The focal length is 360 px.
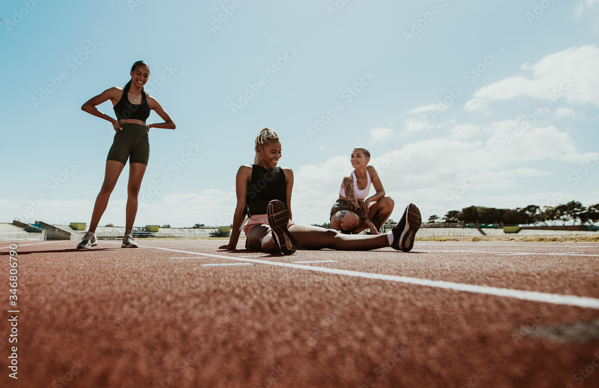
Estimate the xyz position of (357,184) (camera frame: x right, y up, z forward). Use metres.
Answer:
(0.96, 0.15, 5.93)

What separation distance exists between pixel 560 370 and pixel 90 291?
141 cm

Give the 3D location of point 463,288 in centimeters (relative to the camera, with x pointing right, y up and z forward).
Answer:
(57, -33, 124)

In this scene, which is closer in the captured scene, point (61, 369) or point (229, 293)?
point (61, 369)

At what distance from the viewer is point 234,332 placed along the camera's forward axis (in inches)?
33.4

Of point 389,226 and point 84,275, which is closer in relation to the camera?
point 84,275

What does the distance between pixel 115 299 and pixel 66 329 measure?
300 millimetres

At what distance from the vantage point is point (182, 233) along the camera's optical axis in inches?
2112

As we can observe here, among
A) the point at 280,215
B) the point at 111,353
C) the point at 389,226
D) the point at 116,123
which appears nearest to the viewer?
the point at 111,353

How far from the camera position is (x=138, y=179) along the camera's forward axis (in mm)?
4762

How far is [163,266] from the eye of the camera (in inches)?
82.5

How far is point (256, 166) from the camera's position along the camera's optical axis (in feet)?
14.0

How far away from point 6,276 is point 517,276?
2377 millimetres

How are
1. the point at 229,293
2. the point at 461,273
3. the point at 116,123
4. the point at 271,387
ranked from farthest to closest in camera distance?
the point at 116,123, the point at 461,273, the point at 229,293, the point at 271,387

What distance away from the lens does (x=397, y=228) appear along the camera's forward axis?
10.5ft

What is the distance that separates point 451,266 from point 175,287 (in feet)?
4.58

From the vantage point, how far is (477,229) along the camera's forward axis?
44.2 m

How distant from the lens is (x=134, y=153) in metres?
4.70

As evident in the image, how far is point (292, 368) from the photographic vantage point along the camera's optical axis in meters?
0.66

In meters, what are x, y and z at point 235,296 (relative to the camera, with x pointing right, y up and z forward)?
(-0.22, -0.35, 1.21)

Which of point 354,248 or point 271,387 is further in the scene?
point 354,248

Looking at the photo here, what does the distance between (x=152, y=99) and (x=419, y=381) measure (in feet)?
16.9

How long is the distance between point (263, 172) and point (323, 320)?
3438 mm
